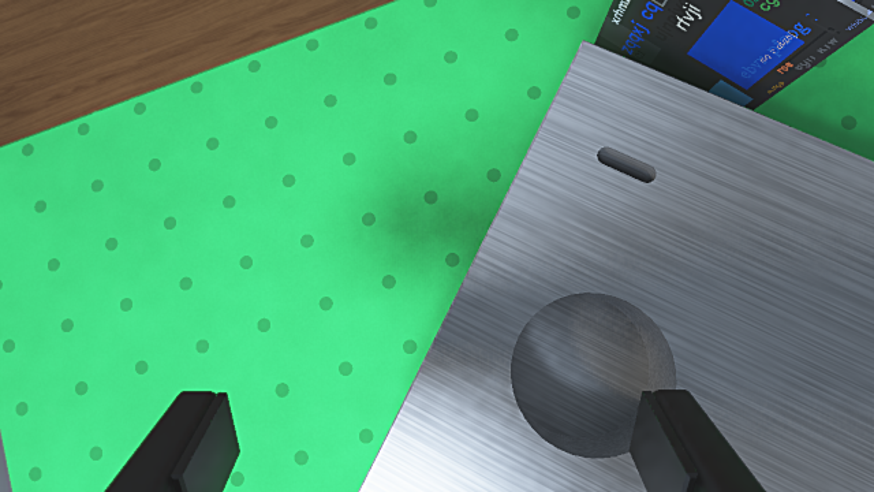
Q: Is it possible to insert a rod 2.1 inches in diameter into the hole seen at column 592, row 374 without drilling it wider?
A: Nope
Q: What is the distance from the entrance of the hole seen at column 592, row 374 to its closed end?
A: About 0.8 inches
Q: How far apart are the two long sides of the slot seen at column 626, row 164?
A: About 0.2 inches
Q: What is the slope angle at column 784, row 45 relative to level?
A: About 90°
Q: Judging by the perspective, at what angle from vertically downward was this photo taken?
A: About 8°
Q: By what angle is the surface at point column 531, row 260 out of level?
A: About 0°
